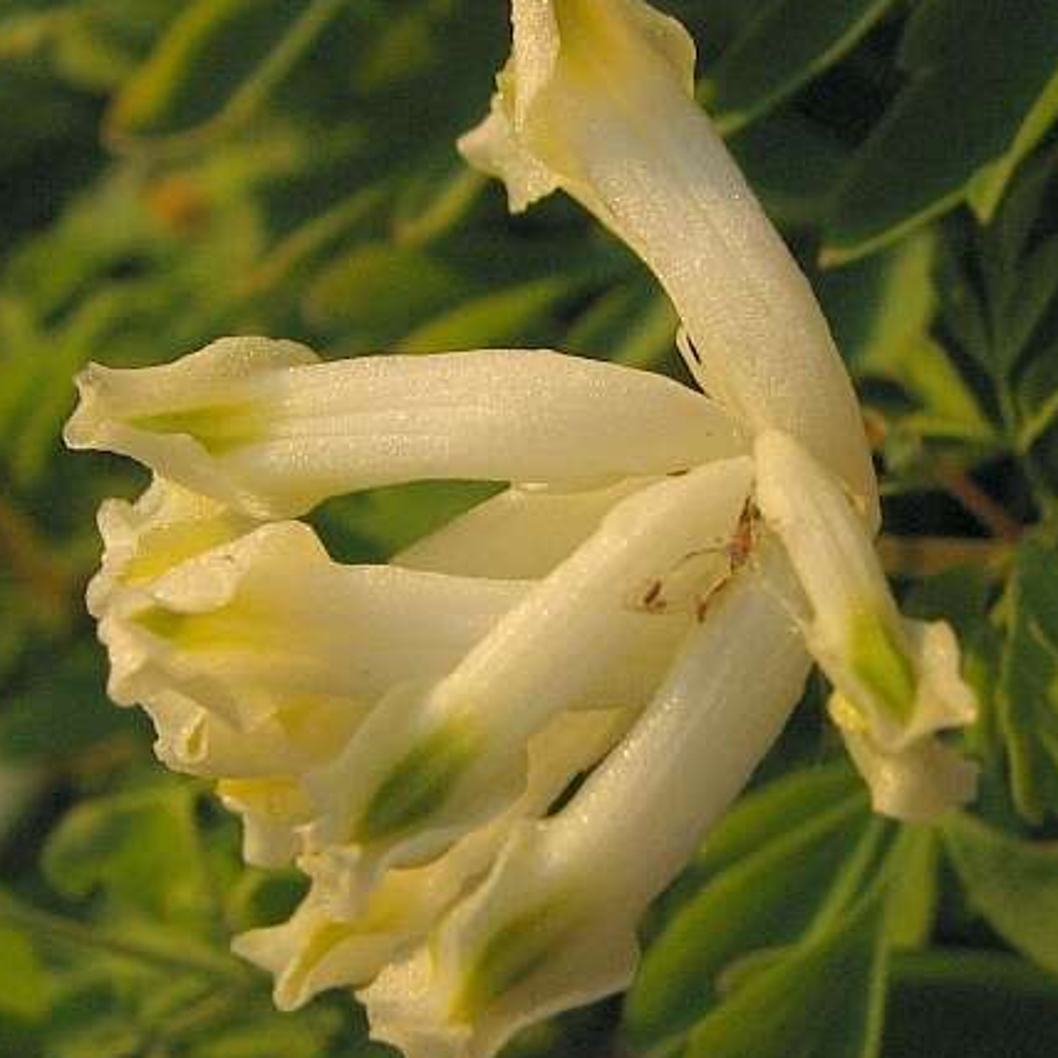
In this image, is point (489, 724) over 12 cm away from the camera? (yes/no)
No.
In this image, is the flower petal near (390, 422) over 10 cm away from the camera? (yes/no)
No.
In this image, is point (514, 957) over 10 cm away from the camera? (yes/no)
No.
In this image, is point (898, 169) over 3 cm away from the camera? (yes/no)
Yes.
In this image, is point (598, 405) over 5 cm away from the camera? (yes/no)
Yes.
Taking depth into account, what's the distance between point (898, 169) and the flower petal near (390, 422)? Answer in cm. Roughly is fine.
Best guess: 2 cm.
